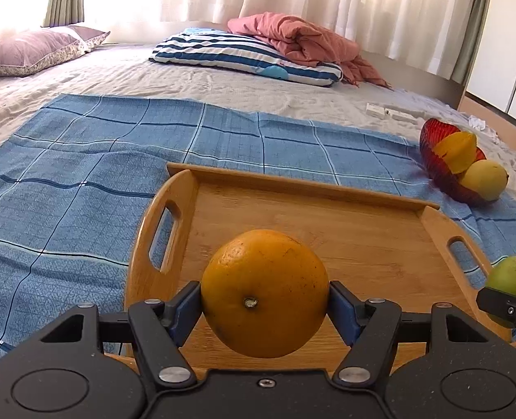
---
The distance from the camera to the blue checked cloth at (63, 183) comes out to 319 millimetres.
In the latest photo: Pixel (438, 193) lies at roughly 471 millimetres from the camera.
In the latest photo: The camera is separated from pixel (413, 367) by 57 millimetres.
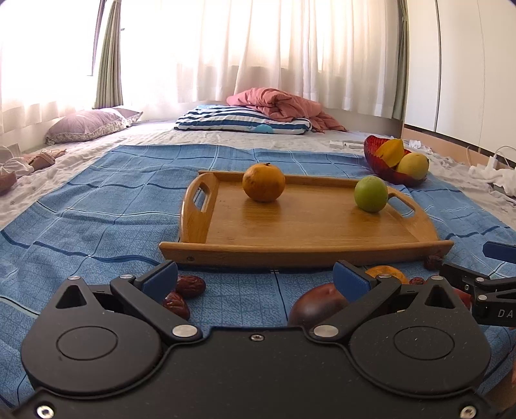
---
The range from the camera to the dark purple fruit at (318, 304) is 144 millimetres.
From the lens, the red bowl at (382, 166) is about 564 millimetres away.
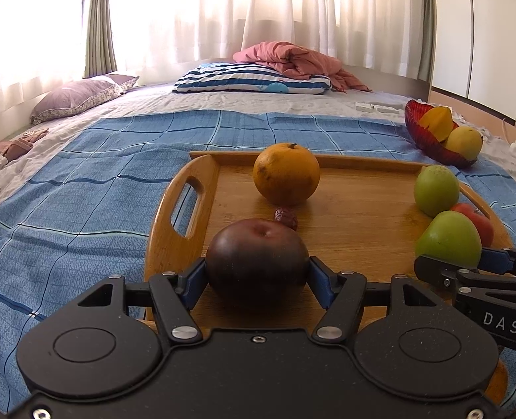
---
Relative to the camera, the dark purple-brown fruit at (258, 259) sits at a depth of 123 millimetres.
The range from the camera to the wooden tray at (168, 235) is 170 millimetres.
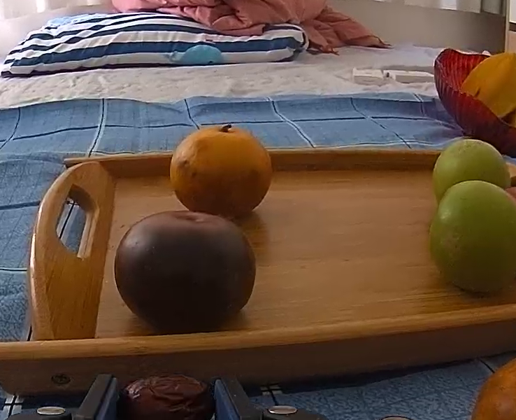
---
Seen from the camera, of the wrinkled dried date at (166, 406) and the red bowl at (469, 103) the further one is the red bowl.
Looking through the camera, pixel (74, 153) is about 465 millimetres away.
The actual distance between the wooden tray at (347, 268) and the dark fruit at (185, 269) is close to 114 millimetres.
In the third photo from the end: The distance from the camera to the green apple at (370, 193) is 354 millimetres.
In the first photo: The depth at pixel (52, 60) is 882 millimetres.
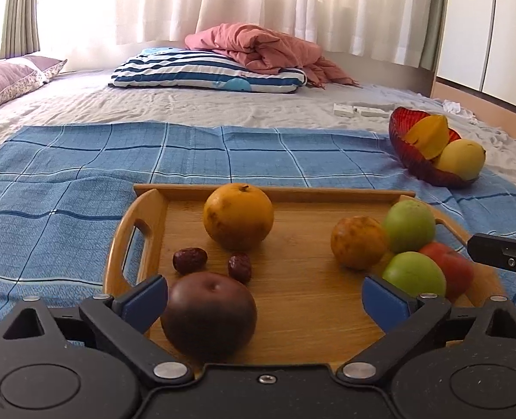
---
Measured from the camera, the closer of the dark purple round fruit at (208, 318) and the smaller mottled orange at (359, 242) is the dark purple round fruit.
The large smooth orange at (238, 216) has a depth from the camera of 281 millimetres.
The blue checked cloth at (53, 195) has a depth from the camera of 353 millimetres.
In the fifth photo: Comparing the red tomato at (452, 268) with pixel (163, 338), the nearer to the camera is pixel (163, 338).
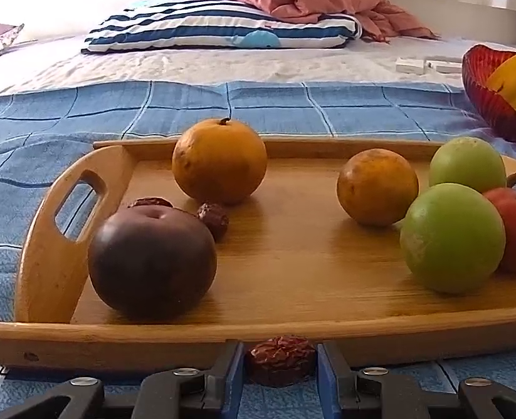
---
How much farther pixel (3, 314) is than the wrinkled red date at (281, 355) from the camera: 78 millimetres.
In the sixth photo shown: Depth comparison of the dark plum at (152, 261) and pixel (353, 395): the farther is the dark plum at (152, 261).
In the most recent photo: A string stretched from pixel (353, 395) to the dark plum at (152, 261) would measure 134 millimetres.
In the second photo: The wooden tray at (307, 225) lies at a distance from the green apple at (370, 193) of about 127 millimetres.
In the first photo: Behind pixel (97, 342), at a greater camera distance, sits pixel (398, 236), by 269 millimetres.
